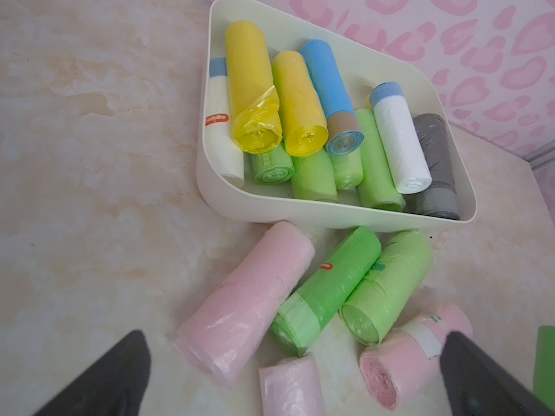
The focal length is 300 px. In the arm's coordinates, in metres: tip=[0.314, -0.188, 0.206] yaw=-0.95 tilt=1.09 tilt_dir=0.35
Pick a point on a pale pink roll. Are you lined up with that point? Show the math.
Pale pink roll: at (218, 339)
Spot straight below the gripper: (183, 365)
Gap right in the picture ≈ 0.015 m
Gap up in the picture ≈ 0.015 m
Picture right, in the arm's axes = (cos(yaw), sin(yaw)) = (cos(-0.95), sin(-0.95)) = (0.582, -0.813)
Picture up, in the arm's axes = (-sin(yaw), cos(yaw)) = (0.813, 0.582)
Move = gap right * picture right + gap up * picture up = 0.015 * (0.582, -0.813) + 0.015 * (0.813, 0.582) = (0.021, -0.003) m
Target = tip + move = (0.314, -0.188) + (0.021, -0.003) = (0.335, -0.191) m
Length of the move = sqrt(0.021^2 + (-0.003)^2) = 0.021 m
Lined up (within 0.02 m)? 0.021 >= 0.02, so no
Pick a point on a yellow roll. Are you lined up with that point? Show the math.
Yellow roll: at (254, 101)
Spot straight below the gripper: (183, 365)
Gap right in the picture ≈ 0.013 m
Gap up in the picture ≈ 0.204 m
Picture right, in the arm's axes = (cos(yaw), sin(yaw)) = (cos(-0.95), sin(-0.95)) = (0.582, -0.813)
Picture up, in the arm's axes = (-sin(yaw), cos(yaw)) = (0.813, 0.582)
Move = gap right * picture right + gap up * picture up = 0.013 * (0.582, -0.813) + 0.204 * (0.813, 0.582) = (0.173, 0.108) m
Target = tip + move = (0.314, -0.188) + (0.173, 0.108) = (0.487, -0.080) m
Length of the move = sqrt(0.173^2 + 0.108^2) = 0.204 m
Lined up (within 0.02 m)? 0.204 >= 0.02, so no
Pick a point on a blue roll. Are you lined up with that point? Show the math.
Blue roll: at (344, 127)
Spot straight below the gripper: (183, 365)
Gap right in the picture ≈ 0.116 m
Gap up in the picture ≈ 0.208 m
Picture right, in the arm's axes = (cos(yaw), sin(yaw)) = (cos(-0.95), sin(-0.95)) = (0.582, -0.813)
Picture up, in the arm's axes = (-sin(yaw), cos(yaw)) = (0.813, 0.582)
Move = gap right * picture right + gap up * picture up = 0.116 * (0.582, -0.813) + 0.208 * (0.813, 0.582) = (0.237, 0.027) m
Target = tip + move = (0.314, -0.188) + (0.237, 0.027) = (0.551, -0.161) m
Length of the move = sqrt(0.237^2 + 0.027^2) = 0.239 m
Lined up (within 0.02 m)? 0.239 >= 0.02, so no
